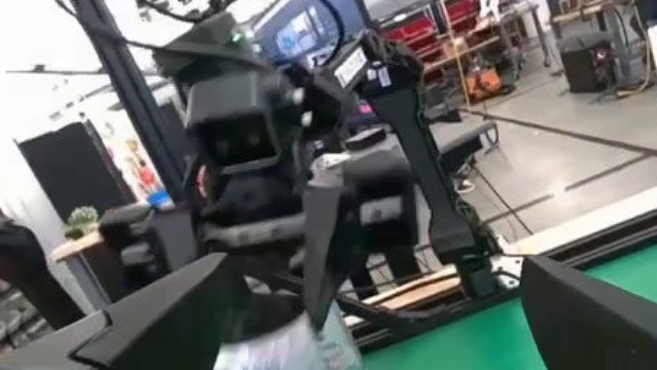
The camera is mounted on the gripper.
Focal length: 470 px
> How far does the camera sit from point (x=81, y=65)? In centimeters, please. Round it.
439
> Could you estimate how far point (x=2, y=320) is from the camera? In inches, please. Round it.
131
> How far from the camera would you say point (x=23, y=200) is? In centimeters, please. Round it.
391
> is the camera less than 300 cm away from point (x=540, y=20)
No.
